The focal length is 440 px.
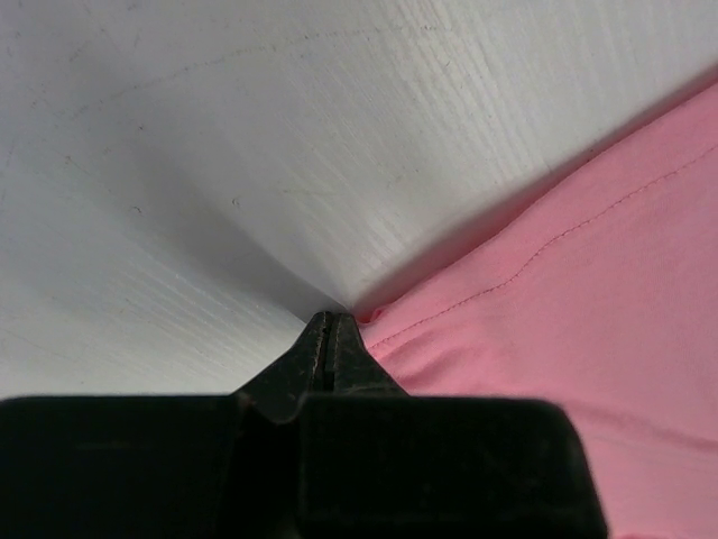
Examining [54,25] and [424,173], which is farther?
[424,173]

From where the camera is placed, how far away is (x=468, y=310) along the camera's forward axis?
0.502ft

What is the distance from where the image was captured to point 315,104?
0.337ft

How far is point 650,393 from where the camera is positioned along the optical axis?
208mm

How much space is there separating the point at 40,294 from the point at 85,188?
0.143ft

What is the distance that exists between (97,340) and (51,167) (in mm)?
64

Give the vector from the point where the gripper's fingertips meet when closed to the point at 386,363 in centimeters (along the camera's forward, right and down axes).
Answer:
(2.1, 1.9, 1.8)

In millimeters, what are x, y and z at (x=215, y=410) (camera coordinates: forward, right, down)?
(37, -11, 11)

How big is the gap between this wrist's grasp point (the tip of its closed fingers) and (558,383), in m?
0.11

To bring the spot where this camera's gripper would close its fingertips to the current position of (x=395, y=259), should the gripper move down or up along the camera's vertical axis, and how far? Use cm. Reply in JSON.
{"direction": "up", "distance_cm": 2.1}

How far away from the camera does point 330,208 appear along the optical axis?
122 millimetres

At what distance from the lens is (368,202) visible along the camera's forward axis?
0.12 m

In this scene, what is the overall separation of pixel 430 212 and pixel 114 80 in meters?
0.08

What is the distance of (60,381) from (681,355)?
25.0 cm

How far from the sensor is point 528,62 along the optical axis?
0.331ft

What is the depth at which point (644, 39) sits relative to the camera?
3.95 inches

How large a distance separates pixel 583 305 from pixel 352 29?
0.12 meters

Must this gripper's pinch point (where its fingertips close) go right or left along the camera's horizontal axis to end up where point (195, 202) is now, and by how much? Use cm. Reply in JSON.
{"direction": "left", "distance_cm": 3.6}

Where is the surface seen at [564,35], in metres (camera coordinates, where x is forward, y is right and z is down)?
(0.098, 0.048, -0.054)

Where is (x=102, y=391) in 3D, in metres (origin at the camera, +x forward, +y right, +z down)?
(0.164, -0.093, 0.044)

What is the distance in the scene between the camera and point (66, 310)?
0.447ft

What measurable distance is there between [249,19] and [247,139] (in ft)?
0.09

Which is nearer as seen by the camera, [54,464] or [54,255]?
[54,464]

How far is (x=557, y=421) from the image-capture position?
0.03 metres

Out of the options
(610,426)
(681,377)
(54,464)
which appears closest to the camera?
(54,464)

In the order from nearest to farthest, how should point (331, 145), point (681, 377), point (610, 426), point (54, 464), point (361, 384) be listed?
point (54, 464), point (361, 384), point (331, 145), point (681, 377), point (610, 426)

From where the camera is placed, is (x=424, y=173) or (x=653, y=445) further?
(x=653, y=445)
